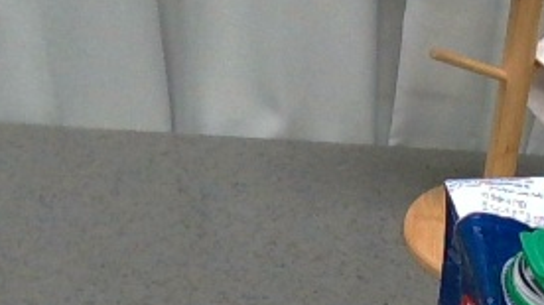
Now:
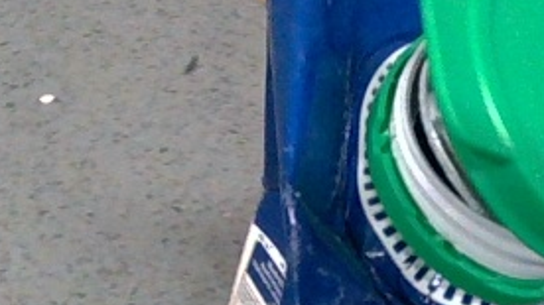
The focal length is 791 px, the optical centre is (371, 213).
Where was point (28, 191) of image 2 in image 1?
out of view
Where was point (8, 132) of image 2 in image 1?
out of view
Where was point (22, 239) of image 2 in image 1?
out of view
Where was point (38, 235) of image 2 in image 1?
out of view
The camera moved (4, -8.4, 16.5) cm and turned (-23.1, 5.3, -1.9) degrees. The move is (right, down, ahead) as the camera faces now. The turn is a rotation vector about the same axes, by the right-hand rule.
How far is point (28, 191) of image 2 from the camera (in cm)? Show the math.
Same point in image 1: out of view, so can't triangulate
Depth by eye ≈ 30.1 cm
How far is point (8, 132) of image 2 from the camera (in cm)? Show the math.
Same point in image 1: out of view, so can't triangulate
Depth by eye ≈ 31.4 cm
